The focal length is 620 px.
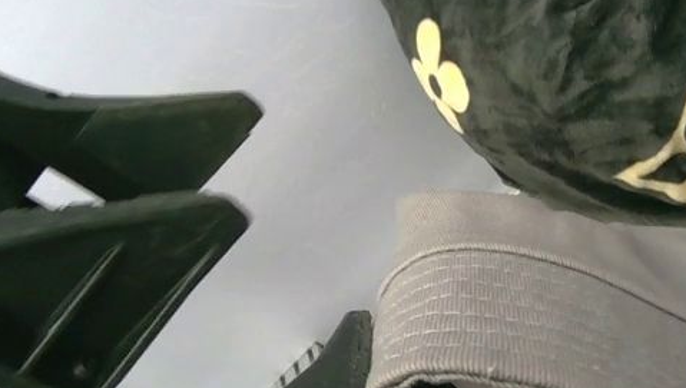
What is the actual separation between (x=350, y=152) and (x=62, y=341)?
0.576 m

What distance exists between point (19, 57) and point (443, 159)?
0.469 meters

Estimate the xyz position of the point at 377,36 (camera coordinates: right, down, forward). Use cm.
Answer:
(3.9, -17.0, 69.3)

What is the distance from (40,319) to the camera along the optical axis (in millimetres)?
184

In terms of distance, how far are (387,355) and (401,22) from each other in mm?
516

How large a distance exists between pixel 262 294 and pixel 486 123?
1.338 feet

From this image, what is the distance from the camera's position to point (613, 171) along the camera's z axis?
47.7 centimetres

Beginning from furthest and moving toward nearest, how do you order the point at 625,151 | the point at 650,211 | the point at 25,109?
the point at 650,211
the point at 625,151
the point at 25,109

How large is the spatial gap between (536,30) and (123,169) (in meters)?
0.297

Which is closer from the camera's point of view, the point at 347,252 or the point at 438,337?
the point at 438,337

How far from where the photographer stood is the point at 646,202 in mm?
512

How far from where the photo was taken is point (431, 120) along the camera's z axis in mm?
751

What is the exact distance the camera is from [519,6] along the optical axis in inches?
17.59

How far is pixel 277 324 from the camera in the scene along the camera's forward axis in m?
0.839

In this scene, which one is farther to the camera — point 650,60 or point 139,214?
point 650,60

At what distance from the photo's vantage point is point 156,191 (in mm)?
259

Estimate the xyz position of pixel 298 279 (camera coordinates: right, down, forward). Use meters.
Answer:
(-0.056, 0.114, 0.812)

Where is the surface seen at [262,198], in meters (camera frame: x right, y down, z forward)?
(-0.094, 0.007, 0.751)

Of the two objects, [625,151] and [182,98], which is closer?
[182,98]

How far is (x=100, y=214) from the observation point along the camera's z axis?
0.177 m

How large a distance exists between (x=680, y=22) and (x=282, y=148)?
459 mm

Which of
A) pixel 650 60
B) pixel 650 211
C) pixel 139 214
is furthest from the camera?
pixel 650 211

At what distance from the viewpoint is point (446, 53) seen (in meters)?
0.531
